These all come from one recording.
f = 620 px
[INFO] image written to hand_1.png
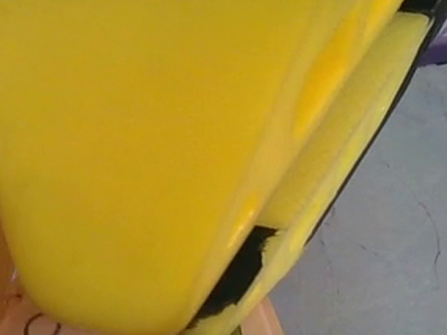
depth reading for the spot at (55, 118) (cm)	4.6
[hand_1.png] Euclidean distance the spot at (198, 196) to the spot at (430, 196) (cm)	40.1
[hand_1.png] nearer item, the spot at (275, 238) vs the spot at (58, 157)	spot at (58, 157)
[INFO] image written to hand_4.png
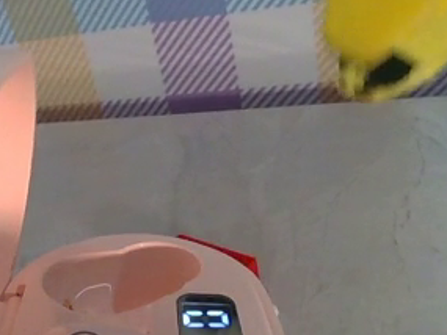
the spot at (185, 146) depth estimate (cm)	59.5
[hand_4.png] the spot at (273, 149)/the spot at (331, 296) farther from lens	spot at (273, 149)
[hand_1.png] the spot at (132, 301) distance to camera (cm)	5.2
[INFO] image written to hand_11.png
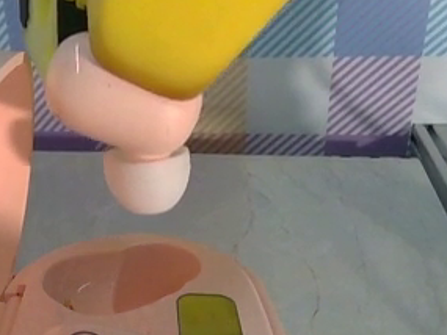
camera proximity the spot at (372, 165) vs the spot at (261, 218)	spot at (261, 218)
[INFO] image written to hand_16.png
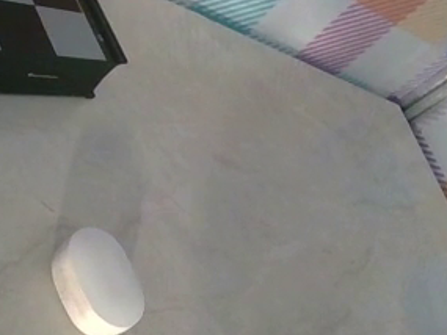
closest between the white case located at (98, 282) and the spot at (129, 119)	white case located at (98, 282)
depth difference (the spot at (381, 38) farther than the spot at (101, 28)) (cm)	38.7
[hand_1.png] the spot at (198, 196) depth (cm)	4.7
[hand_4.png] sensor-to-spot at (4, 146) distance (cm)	8.5
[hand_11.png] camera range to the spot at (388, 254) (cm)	48.8
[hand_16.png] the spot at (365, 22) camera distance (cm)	76.1
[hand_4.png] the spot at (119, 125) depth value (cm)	65.8
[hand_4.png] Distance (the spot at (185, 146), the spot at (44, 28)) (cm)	26.2
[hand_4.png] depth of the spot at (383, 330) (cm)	36.5
